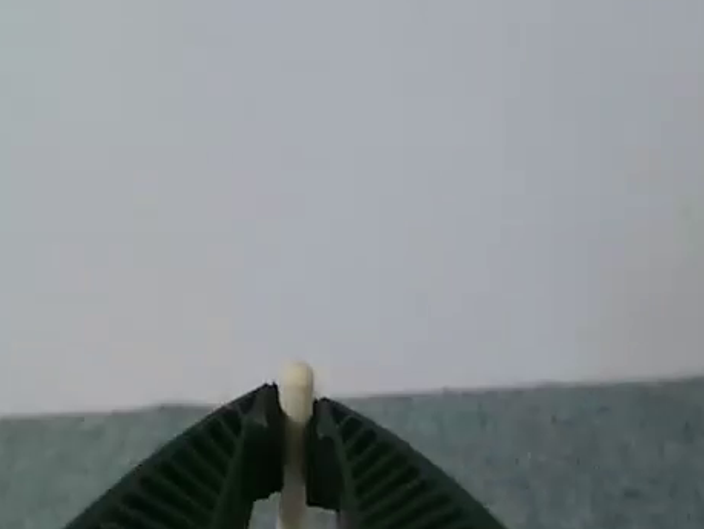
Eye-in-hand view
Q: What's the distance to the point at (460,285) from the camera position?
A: 18.4in
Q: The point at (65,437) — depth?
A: 23.7in
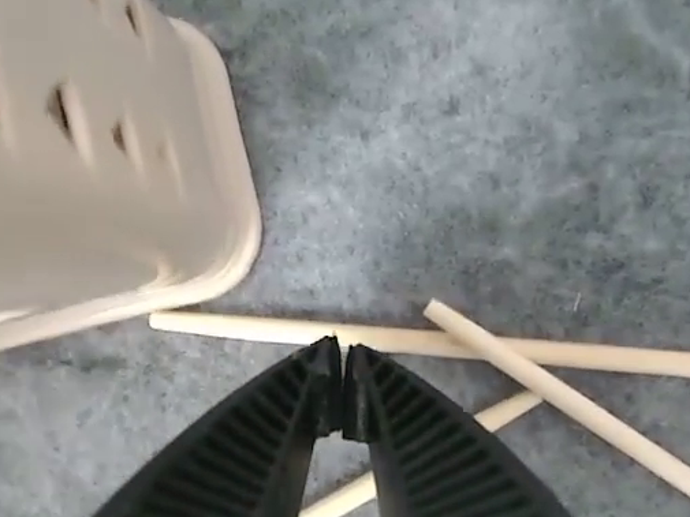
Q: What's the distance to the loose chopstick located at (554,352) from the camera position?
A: 5.6in
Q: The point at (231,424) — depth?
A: 4.0in
